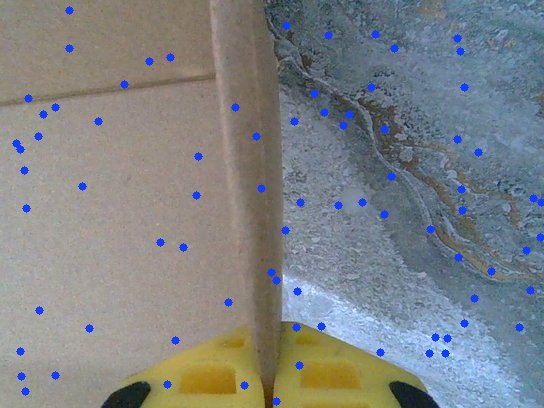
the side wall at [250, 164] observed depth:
6.0 cm
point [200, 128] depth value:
11.9 cm
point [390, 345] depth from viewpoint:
16.2 cm
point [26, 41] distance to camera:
10.8 cm
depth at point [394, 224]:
14.7 cm
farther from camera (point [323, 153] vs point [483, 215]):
point [323, 153]
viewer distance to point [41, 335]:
14.6 cm
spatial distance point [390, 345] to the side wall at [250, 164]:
13.4 cm
